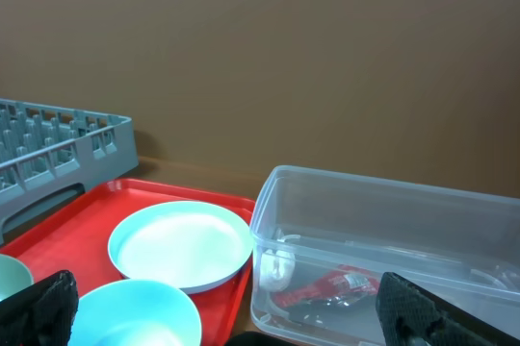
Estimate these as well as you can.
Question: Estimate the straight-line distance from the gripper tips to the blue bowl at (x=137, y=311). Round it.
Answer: Looks like 24 cm.

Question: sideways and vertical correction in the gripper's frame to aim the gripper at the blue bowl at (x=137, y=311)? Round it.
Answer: Move the gripper 9 cm left and 17 cm down.

